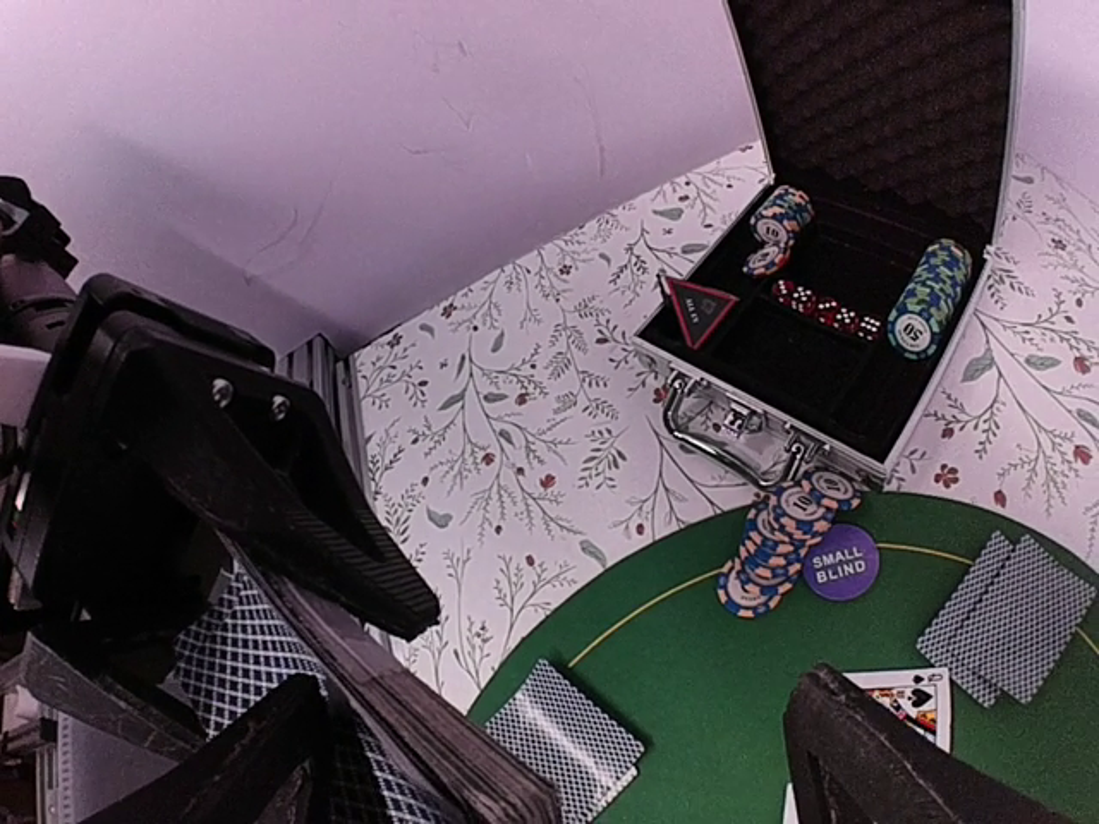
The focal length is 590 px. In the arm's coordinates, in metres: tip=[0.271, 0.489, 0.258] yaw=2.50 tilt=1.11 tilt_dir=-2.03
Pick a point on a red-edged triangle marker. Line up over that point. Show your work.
Red-edged triangle marker: at (699, 308)
Going straight down, the gripper lands at: (715, 748)
Offset right in the image ≈ 0.035 m, ignoring height (the point only appears left of the landing spot because of the viewpoint)
Offset up in the image ≈ 0.294 m
Image right, in the arm's axes = (cos(yaw), sin(yaw)) = (cos(2.50), sin(2.50)) = (-0.801, 0.598)
Image up, in the arm's axes = (-sin(yaw), cos(yaw)) = (-0.598, -0.801)
Move = offset right × image right + offset up × image up = 0.035 × (-0.801, 0.598) + 0.294 × (-0.598, -0.801) = (-0.204, -0.215) m
New position = tip + move = (0.271, 0.489) + (-0.204, -0.215) = (0.067, 0.274) m
Length of the move = √((-0.204)² + (-0.215)²) = 0.296 m
Lined up to begin with (within 0.02 m)? 0.296 ≥ 0.02, so no
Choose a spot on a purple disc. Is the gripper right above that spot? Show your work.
Purple disc: at (842, 565)
Going straight down, the gripper lands at: (715, 748)
Offset right in the image ≈ 0.086 m
Offset up in the image ≈ 0.092 m
Image right, in the arm's axes = (cos(yaw), sin(yaw)) = (cos(2.50), sin(2.50)) = (-0.801, 0.598)
Image up, in the arm's axes = (-sin(yaw), cos(yaw)) = (-0.598, -0.801)
Move = offset right × image right + offset up × image up = 0.086 × (-0.801, 0.598) + 0.092 × (-0.598, -0.801) = (-0.124, -0.022) m
New position = tip + move = (0.271, 0.489) + (-0.124, -0.022) = (0.147, 0.467) m
Length of the move = √((-0.124)² + (-0.022)²) = 0.126 m
Lined up (within 0.02 m)? 0.126 ≥ 0.02, so no
